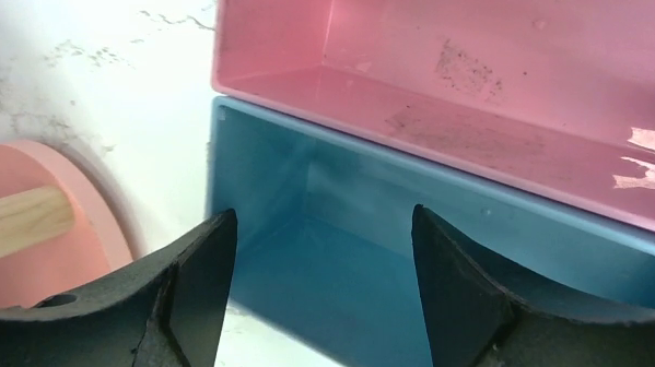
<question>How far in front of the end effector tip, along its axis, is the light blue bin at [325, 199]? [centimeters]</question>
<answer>3.6 centimeters or so.</answer>
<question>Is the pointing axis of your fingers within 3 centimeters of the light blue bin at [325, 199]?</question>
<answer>Nope</answer>
